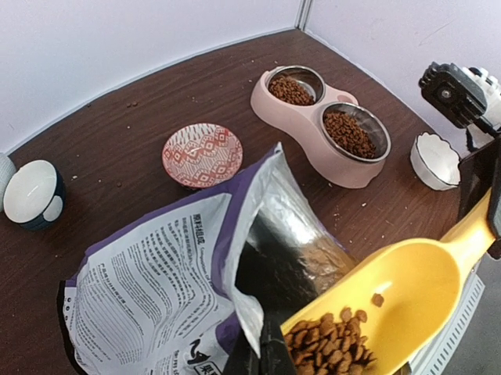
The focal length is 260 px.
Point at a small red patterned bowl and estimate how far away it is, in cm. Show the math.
Position in the image: (202, 155)
Opposite edges: (162, 156), (242, 156)
Size in pixels = 242 - 162 = 80 px
True size ~ 11.6 cm
Distance from the camera = focal length * true size / size in pixels = 260 * 11.6 / 80 = 37.7 cm
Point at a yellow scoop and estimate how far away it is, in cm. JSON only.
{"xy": [419, 273], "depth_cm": 12.0}
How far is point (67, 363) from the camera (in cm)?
24.6
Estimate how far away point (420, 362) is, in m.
0.301
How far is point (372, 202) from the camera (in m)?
0.434
